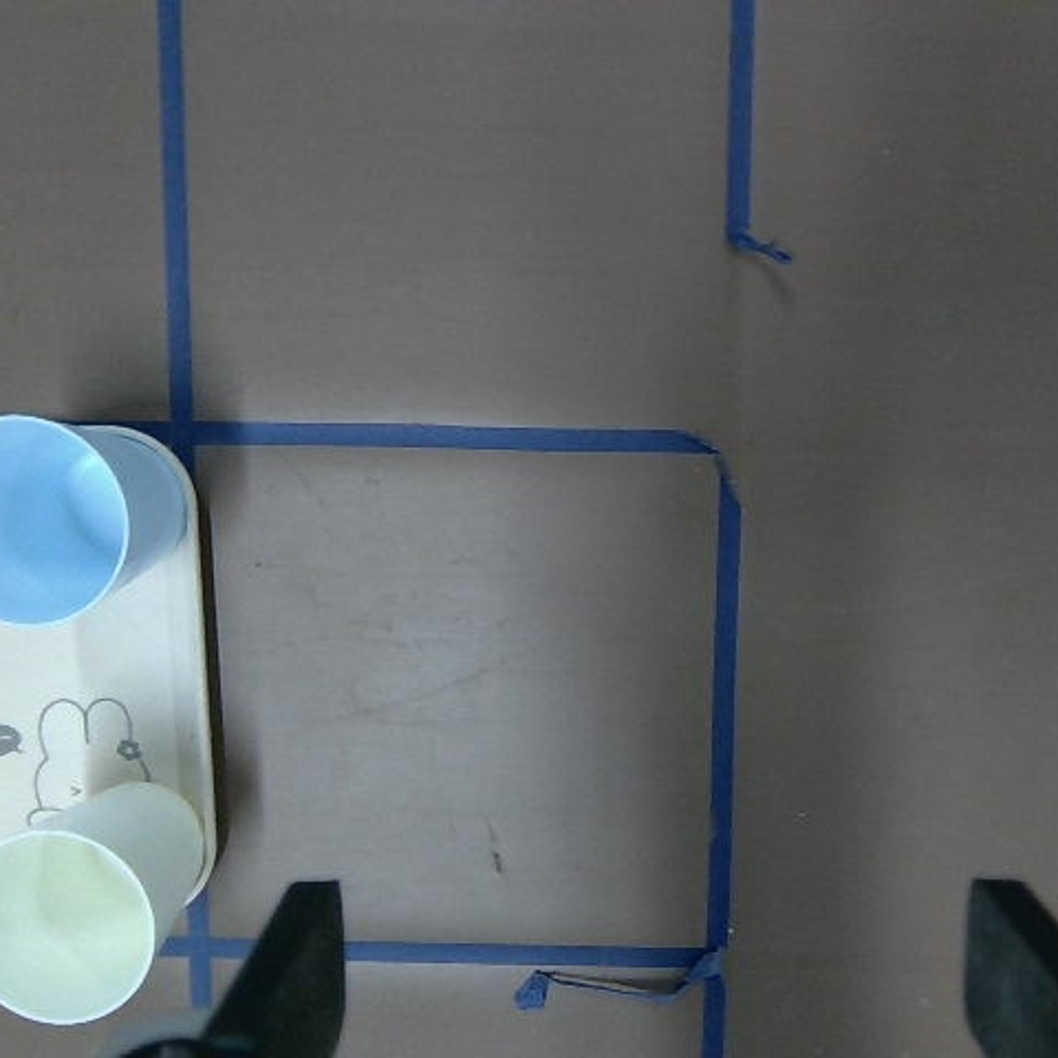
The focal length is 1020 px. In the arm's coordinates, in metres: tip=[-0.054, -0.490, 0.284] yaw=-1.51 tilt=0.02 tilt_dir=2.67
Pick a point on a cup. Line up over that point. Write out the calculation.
Cup: pixel (67, 909)
Spot straight below the gripper: (619, 585)
Offset right in the picture ≈ -0.227 m
Offset up in the picture ≈ -0.121 m
Picture right, in the arm's axes = (cos(yaw), sin(yaw)) = (cos(-1.51), sin(-1.51)) = (0.061, -0.998)
Picture up, in the arm's axes = (-sin(yaw), cos(yaw)) = (0.998, 0.061)
Move = offset right × picture right + offset up × picture up = -0.227 × (0.061, -0.998) + (-0.121) × (0.998, 0.061) = (-0.135, 0.219) m
New position = tip + move = (-0.054, -0.490) + (-0.135, 0.219) = (-0.189, -0.271) m
Length of the move = √((-0.135)² + 0.219²) = 0.257 m
Lined up before moving (within 0.02 m)? 0.257 ≥ 0.02, so no
